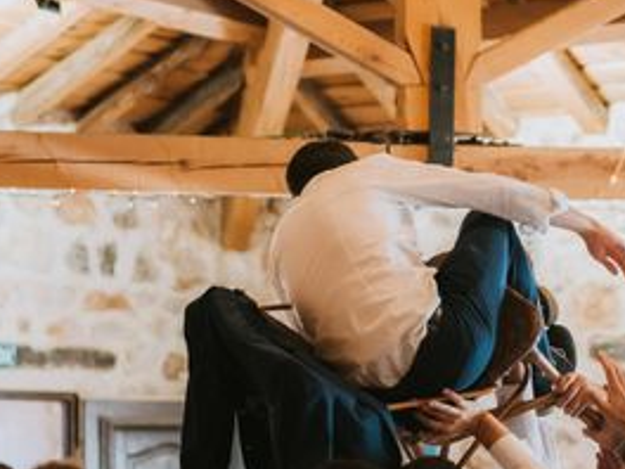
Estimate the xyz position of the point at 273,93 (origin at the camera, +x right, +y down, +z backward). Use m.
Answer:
(-0.19, -0.69, -9.36)

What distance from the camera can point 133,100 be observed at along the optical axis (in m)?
10.3

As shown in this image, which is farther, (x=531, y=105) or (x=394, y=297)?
(x=531, y=105)

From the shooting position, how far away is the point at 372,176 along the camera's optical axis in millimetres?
3863

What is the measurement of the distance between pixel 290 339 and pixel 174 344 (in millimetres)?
6708

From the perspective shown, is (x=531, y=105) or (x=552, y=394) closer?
(x=552, y=394)

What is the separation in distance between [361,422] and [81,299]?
21.4 ft

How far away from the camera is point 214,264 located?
10.8 meters

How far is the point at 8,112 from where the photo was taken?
991 cm

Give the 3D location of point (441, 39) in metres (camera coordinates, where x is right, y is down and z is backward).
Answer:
(0.50, -0.75, -7.28)

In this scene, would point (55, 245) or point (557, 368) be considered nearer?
point (557, 368)

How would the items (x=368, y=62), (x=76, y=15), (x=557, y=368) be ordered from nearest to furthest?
(x=557, y=368), (x=368, y=62), (x=76, y=15)

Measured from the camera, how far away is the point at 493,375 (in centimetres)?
390

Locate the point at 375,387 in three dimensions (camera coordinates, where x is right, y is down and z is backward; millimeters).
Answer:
(126, 306, -3777)

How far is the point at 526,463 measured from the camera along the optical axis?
375cm

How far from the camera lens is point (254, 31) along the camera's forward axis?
9.71 metres

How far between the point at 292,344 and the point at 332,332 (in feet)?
0.29

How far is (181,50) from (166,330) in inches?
59.9

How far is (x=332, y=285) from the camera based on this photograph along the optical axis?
375 cm

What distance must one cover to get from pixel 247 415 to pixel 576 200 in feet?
15.1

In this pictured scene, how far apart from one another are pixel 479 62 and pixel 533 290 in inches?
128

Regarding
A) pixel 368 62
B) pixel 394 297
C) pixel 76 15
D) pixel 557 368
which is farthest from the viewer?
pixel 76 15

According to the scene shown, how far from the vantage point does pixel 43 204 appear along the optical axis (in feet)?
32.5
